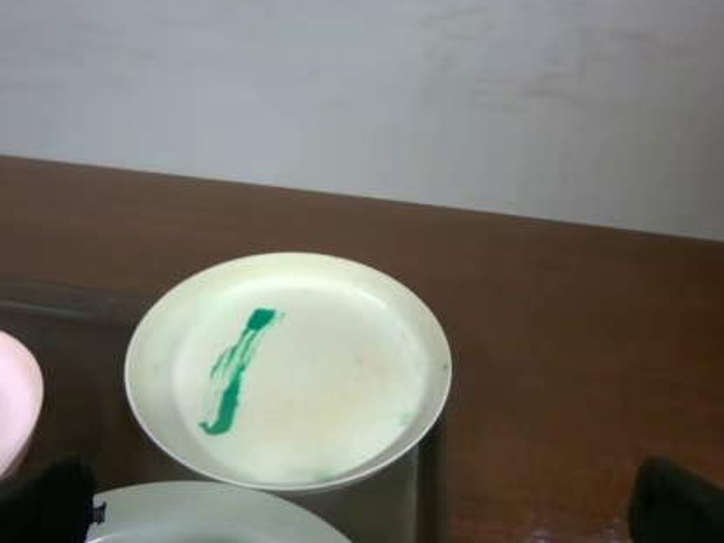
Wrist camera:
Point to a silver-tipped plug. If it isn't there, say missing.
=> missing
Locate the back plate and estimate the distance from the camera (mm). If it isn't there, say missing.
=> (288, 369), 350 mm
